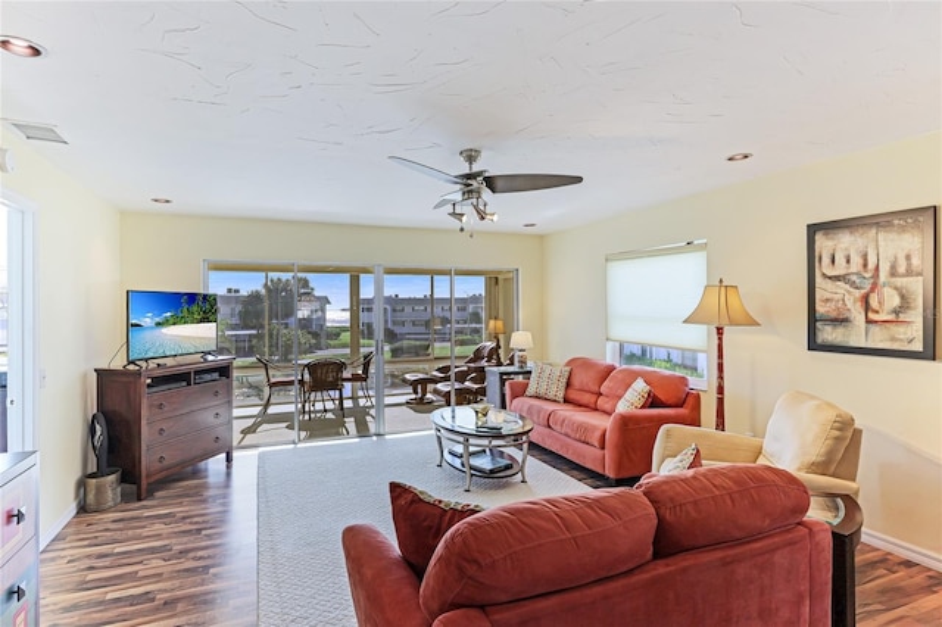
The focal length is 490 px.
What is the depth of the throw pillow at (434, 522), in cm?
152.8
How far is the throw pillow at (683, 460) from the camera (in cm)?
233.4
